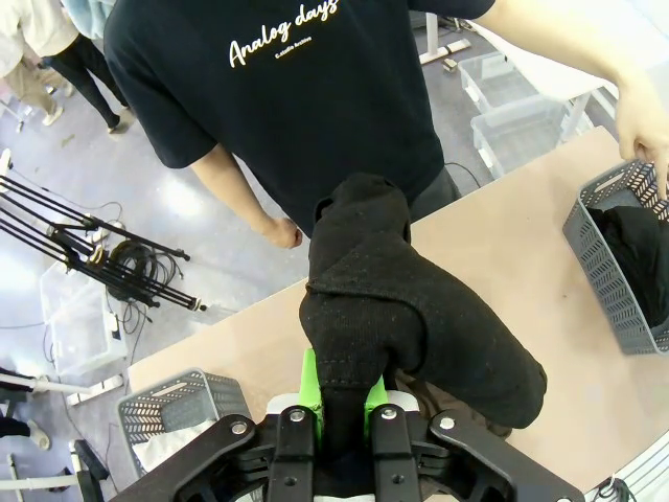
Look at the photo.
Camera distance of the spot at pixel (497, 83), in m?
1.772 m.

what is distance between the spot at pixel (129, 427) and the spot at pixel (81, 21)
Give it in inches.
61.2 in.

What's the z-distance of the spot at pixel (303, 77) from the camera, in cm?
45.0 cm.

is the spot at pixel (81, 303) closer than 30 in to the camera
Nope.

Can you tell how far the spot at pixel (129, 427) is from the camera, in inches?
22.8 in.

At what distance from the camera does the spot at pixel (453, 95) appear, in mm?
1815 mm.

